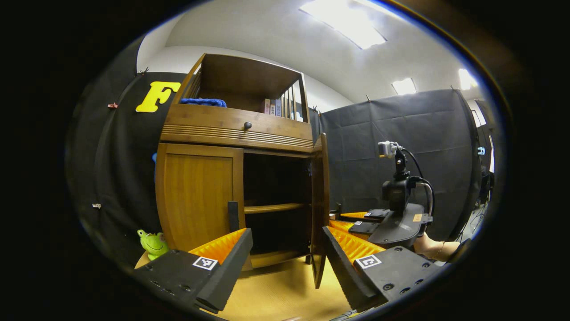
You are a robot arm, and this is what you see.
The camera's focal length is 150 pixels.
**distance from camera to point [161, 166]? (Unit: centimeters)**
30.8 cm

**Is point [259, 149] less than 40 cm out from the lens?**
nope

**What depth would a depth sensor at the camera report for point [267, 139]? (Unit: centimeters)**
49.4 cm

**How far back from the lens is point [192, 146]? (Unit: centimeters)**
36.6 cm

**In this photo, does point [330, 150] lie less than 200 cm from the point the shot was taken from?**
yep

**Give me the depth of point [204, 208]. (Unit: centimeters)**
36.4 cm

